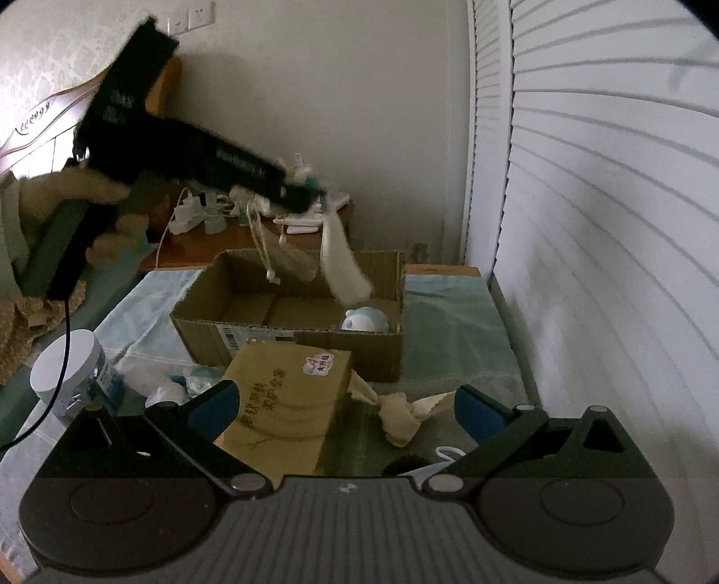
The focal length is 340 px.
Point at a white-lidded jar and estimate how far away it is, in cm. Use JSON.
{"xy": [90, 380], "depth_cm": 24.7}
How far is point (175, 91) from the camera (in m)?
0.74
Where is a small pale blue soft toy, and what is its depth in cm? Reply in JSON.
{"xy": [368, 319], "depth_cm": 30.1}
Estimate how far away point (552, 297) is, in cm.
27.6
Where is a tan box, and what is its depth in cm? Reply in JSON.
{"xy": [230, 305], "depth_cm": 40.5}
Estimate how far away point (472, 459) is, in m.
0.06
